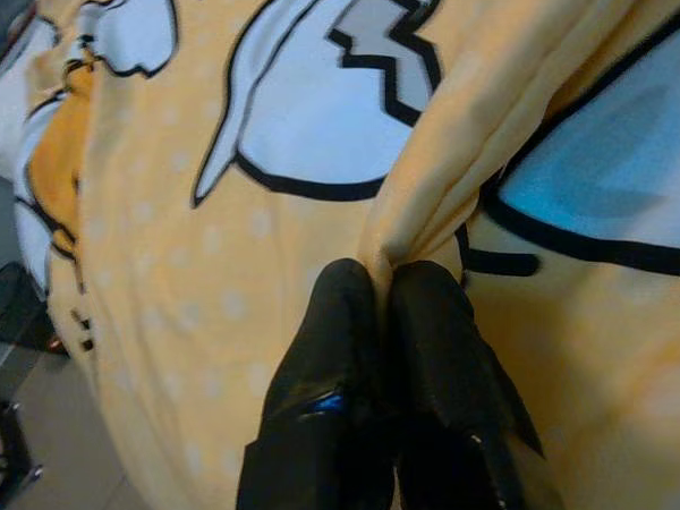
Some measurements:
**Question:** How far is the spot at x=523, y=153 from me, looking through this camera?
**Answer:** 0.107 m

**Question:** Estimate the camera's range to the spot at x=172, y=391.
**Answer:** 0.174 m

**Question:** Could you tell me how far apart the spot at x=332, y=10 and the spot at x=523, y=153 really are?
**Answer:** 0.108 m

